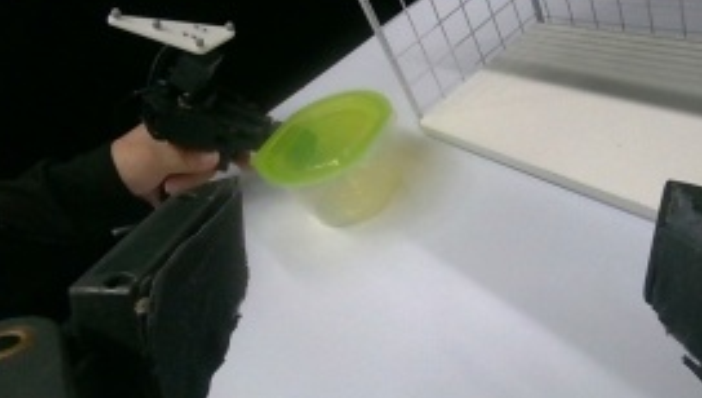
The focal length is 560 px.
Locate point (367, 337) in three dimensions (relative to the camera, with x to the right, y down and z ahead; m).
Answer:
(0.011, 0.082, 0.334)

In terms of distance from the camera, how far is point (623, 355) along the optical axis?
254 mm

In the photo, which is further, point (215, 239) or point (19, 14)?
point (19, 14)

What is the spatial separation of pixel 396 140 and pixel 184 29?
0.620ft

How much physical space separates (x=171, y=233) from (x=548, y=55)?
42.5cm

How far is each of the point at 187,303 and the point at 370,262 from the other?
31.0 cm

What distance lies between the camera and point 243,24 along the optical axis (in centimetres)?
121.5

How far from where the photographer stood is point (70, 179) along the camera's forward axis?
0.47 meters

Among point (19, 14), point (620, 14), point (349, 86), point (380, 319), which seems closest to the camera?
point (380, 319)

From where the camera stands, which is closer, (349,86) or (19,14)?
(349,86)

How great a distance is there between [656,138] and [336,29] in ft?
3.57

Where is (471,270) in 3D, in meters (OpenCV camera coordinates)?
(0.073, 0.043, 0.335)

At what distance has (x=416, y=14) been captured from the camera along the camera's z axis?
673 millimetres

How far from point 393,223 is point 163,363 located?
333 millimetres

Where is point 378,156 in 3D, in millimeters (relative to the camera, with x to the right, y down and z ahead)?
(20, -30, 398)

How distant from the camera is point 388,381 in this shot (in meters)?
0.30

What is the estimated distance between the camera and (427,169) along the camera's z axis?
16.86 inches

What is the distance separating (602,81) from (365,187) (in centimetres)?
18.5

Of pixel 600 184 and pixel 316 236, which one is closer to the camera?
pixel 600 184

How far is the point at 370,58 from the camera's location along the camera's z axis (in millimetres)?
626

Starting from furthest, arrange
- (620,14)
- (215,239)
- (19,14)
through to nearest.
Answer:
(19,14), (620,14), (215,239)

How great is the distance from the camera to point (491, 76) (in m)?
0.46

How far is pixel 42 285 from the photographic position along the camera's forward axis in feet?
1.58
